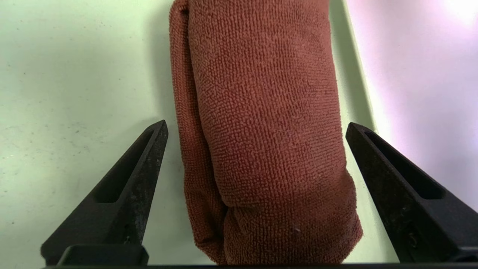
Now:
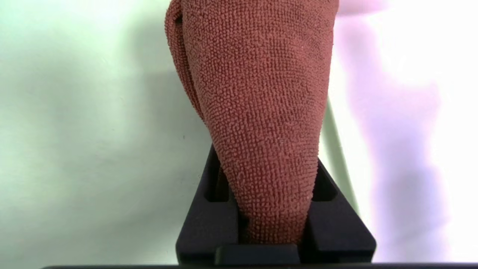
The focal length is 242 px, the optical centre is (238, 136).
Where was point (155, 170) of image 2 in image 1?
hidden
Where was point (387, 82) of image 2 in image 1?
[431, 52]
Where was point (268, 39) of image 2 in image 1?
moved
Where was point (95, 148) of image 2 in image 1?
[65, 131]
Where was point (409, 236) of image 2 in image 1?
hidden
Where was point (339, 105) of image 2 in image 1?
[371, 81]
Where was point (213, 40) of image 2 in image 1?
moved
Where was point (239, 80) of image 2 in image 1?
moved
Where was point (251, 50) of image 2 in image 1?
moved
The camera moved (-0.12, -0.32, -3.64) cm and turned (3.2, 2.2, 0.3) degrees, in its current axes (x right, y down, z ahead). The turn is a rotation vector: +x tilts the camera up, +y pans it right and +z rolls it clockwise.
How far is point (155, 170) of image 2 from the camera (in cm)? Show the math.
In image 1: hidden, so can't triangulate
Estimated depth ≈ 16.7 cm
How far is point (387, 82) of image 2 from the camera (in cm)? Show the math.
In image 1: (431, 52)
Lens distortion: small
With the camera's turn undone = (431, 52) rotated by (-3.2, -2.2, -0.3) degrees = (413, 68)
Shift in x = 413 − 387 = 26 px
Pixels from centre = 413 − 238 = 175 px
Depth = (focal length × move right − pixels from centre × move ahead) / shift = (242 × (-0.12) − 175 × (-3.64)) / 26 = (-29.04 − (-637)) / 26 = 607.96 / 26 = 23.4 cm
